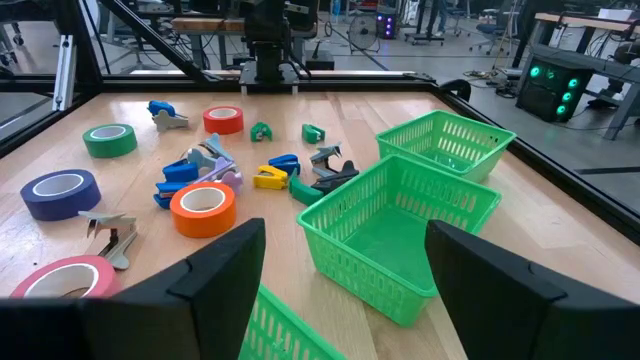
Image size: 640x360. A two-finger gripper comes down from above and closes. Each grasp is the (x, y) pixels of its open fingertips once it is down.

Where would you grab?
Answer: [[162, 223], [246, 206]]

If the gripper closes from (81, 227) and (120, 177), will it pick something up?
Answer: No

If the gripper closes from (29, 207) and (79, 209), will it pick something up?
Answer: No

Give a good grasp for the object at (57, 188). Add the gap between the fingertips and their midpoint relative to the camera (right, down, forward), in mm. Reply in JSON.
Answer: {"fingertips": [[15, 215], [109, 185]], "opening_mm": 83, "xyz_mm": [-266, 21, 339]}

